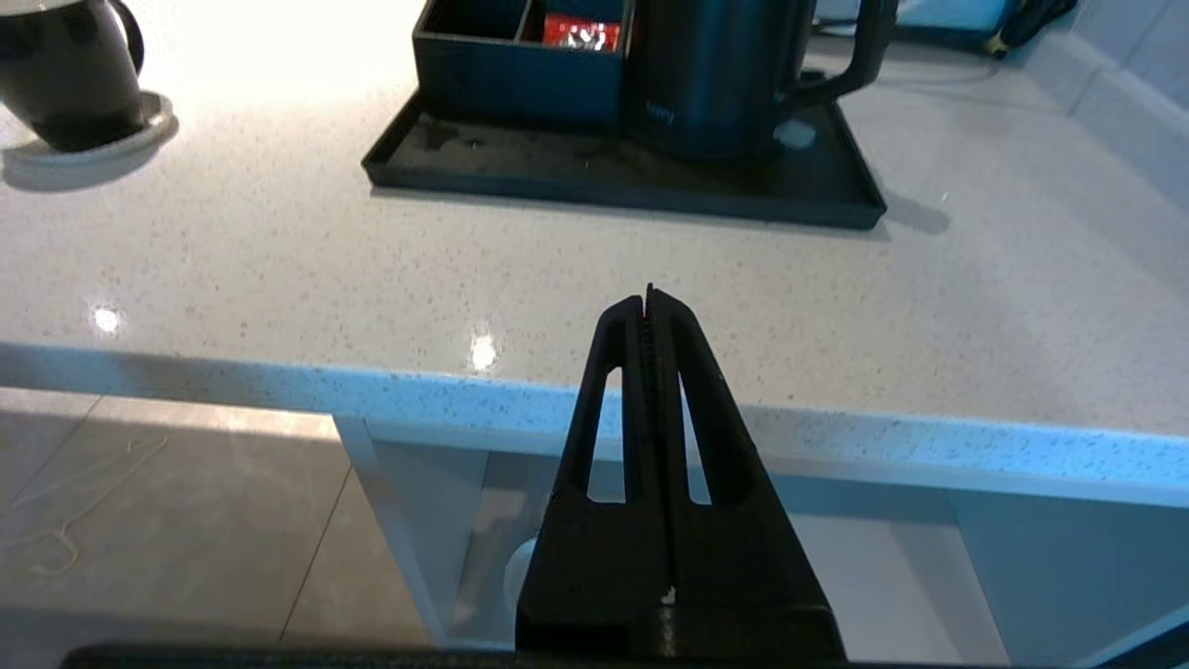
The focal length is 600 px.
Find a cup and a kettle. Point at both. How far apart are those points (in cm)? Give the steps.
Cup: pixel (71, 63), depth ≈ 38.9 cm
Kettle: pixel (716, 89), depth ≈ 40.9 cm
Offset across the image ≈ 42.6 cm
Depth offset = 40.9 - 38.9 = 2.0 cm
Distance = sqrt(offset across the image^2 + depth offset^2) = sqrt(42.6^2 + 2.0^2) = 42.6 cm
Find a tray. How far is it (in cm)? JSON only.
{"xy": [806, 184], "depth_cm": 40.5}
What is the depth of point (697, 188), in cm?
39.4
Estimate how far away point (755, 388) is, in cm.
28.8
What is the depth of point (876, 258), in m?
0.362
